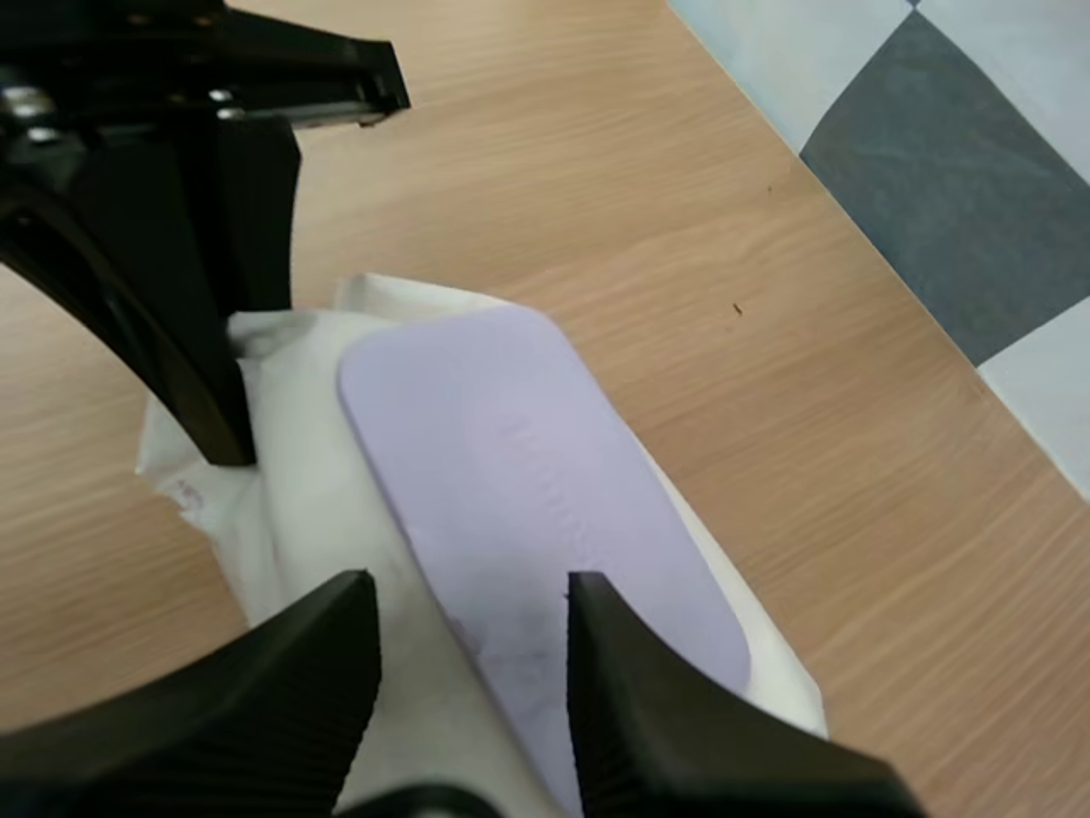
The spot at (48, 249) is 3.9 in above the work surface.
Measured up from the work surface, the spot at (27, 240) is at 3.9 in.
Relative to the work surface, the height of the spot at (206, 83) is 4.7 in.
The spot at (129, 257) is 4.4 in above the work surface.
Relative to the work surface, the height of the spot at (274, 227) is 4.0 in.
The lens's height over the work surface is 9.0 in.
